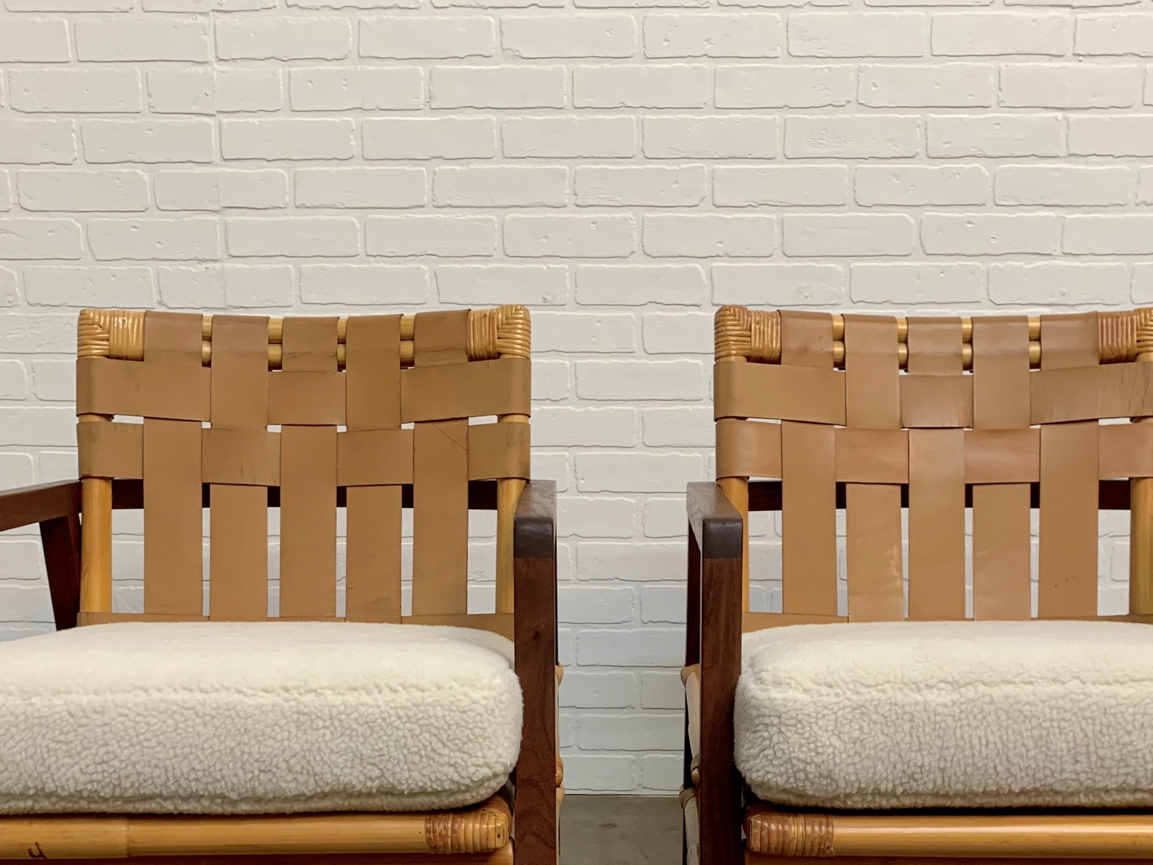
### Check whether the distance from the camera to the chair backrest seen at (x=301, y=459) exceeds 4 meters.
[a] Yes
[b] No
b

### How far is the white sherpa cushion seen at (x=192, y=722) from me, looking through this camera?
[a] 1.1 meters
[b] 1.6 meters
[c] 2.4 meters
b

### Which is closer to the camera if you compare the boucle seat cushion seen at (x=1055, y=717) and point (x=993, y=504)?
[a] point (x=993, y=504)
[b] the boucle seat cushion seen at (x=1055, y=717)
b

### Point (x=855, y=664) or point (x=353, y=55): which one is farther away from the camera?
[a] point (x=855, y=664)
[b] point (x=353, y=55)
b

### Give the depth of point (x=31, y=227) relative to the camera.
[a] 2.9 meters
[b] 9.1 meters
[c] 5.1 meters
[d] 1.6 meters
a

